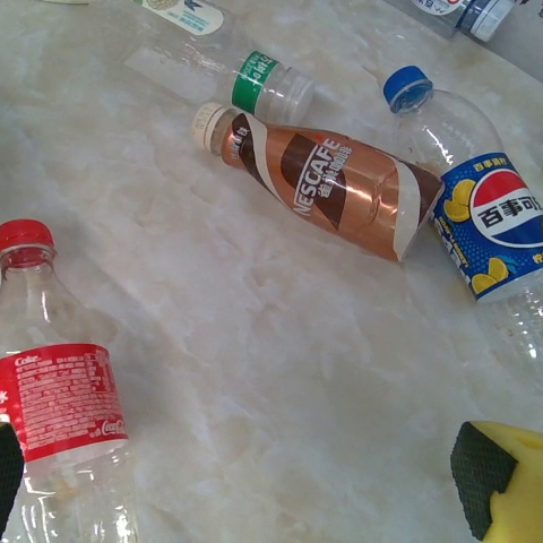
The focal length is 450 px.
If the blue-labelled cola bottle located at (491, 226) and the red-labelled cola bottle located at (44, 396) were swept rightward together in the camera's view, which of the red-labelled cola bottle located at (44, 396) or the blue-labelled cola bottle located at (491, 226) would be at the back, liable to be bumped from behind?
The red-labelled cola bottle.
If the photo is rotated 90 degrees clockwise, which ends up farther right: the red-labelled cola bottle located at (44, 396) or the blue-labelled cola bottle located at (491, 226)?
The blue-labelled cola bottle.
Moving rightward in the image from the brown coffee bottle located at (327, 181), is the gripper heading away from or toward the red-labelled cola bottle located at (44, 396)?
Away from.
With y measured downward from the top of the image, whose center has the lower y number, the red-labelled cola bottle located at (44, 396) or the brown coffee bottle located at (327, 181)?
The brown coffee bottle.
